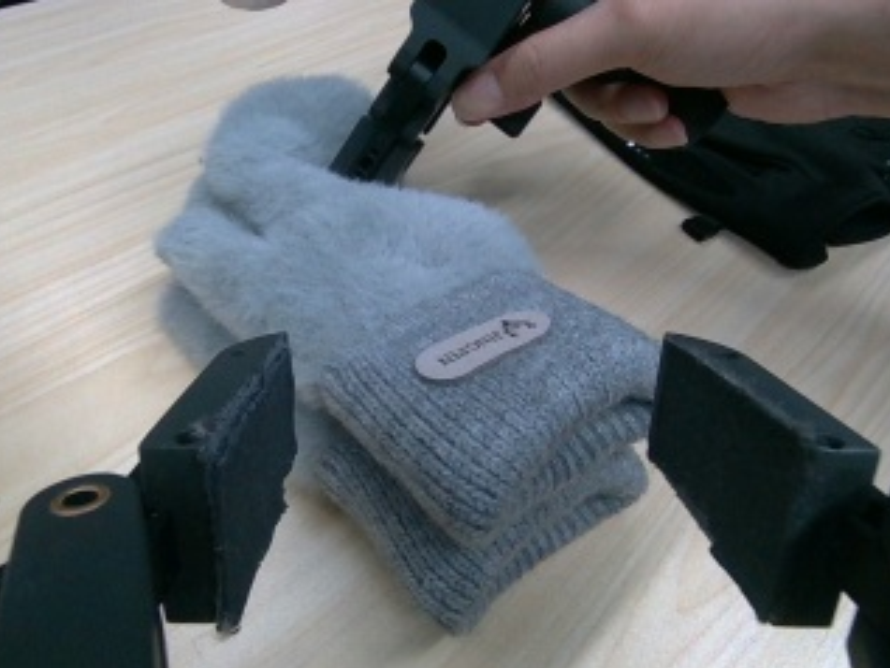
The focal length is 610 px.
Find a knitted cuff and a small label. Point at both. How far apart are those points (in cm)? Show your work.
Knitted cuff: at (484, 385), depth: about 15.2 cm
Small label: at (459, 355), depth: about 15.7 cm
Difference in the image plane: about 1.0 cm
Depth difference = 15.7 - 15.2 = 0.5 cm
Distance = sqrt(difference in the image plane^2 + depth difference^2) = sqrt(1.0^2 + 0.5^2) = 1.1 cm
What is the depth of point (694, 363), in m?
0.09
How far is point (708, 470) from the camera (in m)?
0.09
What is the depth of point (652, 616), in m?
0.18
